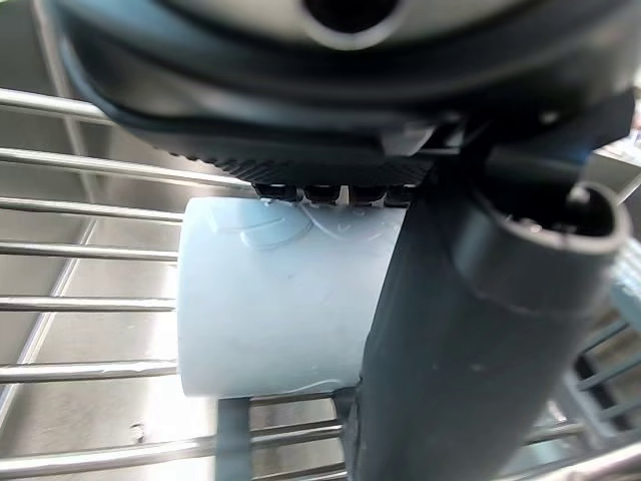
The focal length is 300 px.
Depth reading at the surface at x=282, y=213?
3.6 in

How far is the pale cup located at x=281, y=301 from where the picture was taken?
3.3 in

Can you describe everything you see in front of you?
A pale, smooth cylindrical object that looks like a cup lies on its side on a rack of shiny metal bars. Dark gripper parts fill the top and right of the view, partly covering it. Below the bars is a greyish surface with bright reflections.

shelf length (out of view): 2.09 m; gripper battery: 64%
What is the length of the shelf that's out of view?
The out-of-view shelf is 2.09 m long.

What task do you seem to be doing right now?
I seem to be placing a cup onto a metal rack or picking it up from there.

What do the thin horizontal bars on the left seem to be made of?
Shiny metal, perhaps stainless steel.

